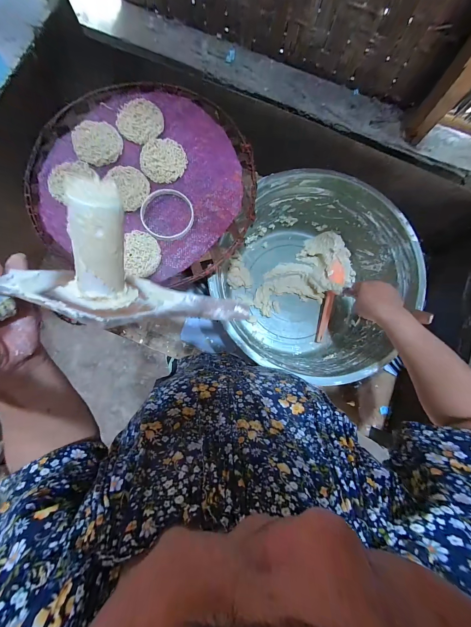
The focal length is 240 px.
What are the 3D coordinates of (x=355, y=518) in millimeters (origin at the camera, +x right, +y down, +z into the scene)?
(90, 154, 181)

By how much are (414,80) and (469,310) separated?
49.8 cm

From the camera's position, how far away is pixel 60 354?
4.151 feet

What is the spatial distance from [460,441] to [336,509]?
0.534 feet

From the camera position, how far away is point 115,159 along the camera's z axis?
16.69 inches

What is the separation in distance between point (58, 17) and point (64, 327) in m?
1.192

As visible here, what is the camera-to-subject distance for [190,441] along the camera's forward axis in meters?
0.252

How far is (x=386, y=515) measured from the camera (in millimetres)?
181

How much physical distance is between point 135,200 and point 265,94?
0.443 meters

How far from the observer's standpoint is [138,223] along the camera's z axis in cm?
40.8

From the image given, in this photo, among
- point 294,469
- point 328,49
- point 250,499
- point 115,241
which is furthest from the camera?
point 328,49

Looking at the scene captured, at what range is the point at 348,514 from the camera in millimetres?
184

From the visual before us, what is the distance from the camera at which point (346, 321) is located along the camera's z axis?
615mm

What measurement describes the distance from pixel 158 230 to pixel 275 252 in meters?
0.330

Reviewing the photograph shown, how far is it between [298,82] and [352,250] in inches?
16.61

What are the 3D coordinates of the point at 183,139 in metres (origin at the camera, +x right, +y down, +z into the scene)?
(-0.093, -0.311, 0.433)

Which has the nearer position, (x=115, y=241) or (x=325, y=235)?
(x=115, y=241)

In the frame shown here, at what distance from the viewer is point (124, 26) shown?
580mm

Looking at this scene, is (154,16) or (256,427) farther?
(154,16)

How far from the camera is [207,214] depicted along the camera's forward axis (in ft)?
1.376

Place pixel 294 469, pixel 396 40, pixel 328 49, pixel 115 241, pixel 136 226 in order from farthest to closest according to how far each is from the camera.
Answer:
1. pixel 328 49
2. pixel 396 40
3. pixel 136 226
4. pixel 294 469
5. pixel 115 241

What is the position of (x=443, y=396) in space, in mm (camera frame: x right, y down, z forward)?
(273, 110, 319)

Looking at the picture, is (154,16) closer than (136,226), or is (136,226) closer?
(136,226)
